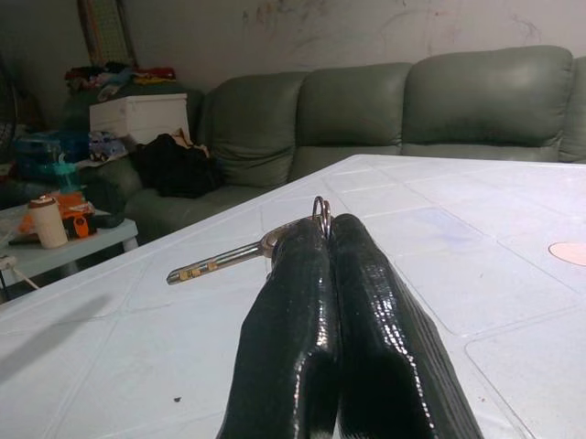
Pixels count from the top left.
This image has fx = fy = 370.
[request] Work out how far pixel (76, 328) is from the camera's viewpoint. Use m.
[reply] about 0.261 metres
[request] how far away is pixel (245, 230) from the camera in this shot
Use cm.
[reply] about 42.5 centimetres
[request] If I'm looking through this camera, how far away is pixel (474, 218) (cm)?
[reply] about 41.8 centimetres
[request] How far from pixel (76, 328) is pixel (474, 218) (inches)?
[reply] about 15.7 inches
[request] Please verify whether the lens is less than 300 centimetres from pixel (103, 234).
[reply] yes
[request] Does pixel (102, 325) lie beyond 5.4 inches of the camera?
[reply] yes
